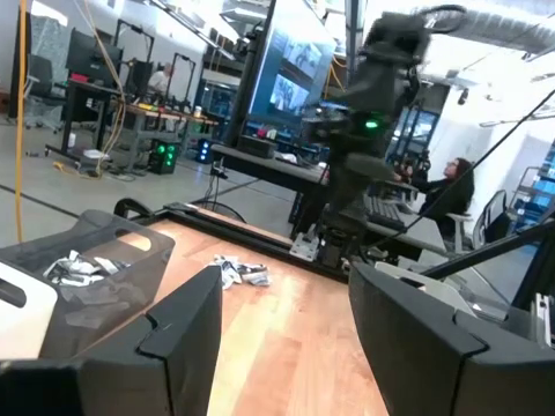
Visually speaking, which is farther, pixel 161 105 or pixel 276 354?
pixel 161 105

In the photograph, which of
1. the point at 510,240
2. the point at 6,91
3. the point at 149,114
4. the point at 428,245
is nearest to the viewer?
the point at 510,240

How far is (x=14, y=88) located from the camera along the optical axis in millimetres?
5237

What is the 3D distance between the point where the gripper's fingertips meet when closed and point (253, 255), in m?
0.65

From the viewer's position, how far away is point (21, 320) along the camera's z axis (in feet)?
0.83

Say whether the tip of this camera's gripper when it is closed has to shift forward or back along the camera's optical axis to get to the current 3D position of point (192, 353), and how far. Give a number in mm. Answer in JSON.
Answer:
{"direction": "back", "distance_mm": 39}

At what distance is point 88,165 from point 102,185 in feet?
1.65

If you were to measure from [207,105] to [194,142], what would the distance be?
57.6cm

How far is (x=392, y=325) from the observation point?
0.08 metres

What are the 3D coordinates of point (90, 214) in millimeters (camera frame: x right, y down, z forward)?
(-271, 9, 522)

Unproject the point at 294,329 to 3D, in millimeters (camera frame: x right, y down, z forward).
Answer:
(22, 169, 521)

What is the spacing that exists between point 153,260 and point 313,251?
46.0 centimetres

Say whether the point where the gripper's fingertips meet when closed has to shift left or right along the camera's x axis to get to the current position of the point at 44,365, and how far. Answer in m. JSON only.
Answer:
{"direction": "left", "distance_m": 0.024}

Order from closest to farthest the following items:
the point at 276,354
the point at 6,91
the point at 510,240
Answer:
the point at 276,354 → the point at 510,240 → the point at 6,91

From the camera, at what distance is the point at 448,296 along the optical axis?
0.62 m

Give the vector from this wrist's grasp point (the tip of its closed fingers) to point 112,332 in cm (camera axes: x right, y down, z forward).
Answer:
(-18.2, 11.6, 28.4)

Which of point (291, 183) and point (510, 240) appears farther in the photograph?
point (291, 183)

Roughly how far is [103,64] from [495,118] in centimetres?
466.0

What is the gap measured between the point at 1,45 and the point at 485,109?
6.66 meters

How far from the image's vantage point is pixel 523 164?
4727mm

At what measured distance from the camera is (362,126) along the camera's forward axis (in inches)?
20.27

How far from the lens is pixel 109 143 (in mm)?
4458

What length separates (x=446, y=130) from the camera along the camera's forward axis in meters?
4.87

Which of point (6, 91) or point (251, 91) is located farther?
point (6, 91)

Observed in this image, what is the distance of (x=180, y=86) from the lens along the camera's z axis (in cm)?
510.7

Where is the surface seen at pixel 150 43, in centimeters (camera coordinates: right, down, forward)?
(-171.4, -222.7, 494.5)

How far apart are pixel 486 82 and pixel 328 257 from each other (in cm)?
491.3
